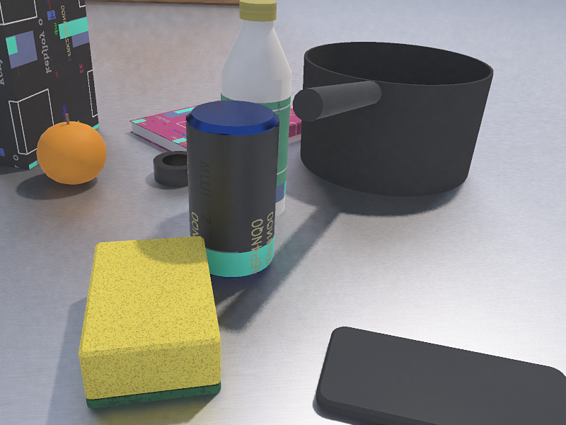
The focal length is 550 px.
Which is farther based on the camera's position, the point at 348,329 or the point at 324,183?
the point at 324,183

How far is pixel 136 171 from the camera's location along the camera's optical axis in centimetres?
58.8

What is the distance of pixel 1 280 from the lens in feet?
1.334

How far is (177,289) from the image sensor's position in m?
0.340

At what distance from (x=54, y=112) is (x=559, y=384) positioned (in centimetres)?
54.0

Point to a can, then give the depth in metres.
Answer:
[233,184], 0.379 metres

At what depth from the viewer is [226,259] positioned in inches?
16.06

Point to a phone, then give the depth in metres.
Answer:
[434,384], 0.324 metres

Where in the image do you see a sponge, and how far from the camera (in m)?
(149, 323), 0.311 m

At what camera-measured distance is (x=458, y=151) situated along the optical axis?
22.02 inches

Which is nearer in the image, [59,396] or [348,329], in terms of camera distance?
[59,396]

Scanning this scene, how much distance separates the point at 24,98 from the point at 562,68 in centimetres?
103.0

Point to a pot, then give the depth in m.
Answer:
[398,119], 0.524 m

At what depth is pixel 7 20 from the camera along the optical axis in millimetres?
513

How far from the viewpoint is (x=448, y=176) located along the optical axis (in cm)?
57.0

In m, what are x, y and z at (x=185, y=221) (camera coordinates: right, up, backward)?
(-0.087, -0.008, -0.497)

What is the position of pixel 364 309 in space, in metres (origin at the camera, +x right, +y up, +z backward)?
(0.058, -0.069, -0.397)

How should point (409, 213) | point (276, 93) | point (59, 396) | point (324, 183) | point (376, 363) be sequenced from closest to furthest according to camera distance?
1. point (59, 396)
2. point (376, 363)
3. point (276, 93)
4. point (409, 213)
5. point (324, 183)

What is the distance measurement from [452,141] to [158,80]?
1.764 ft

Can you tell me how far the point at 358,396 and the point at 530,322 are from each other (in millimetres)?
157

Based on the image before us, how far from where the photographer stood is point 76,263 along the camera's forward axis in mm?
431
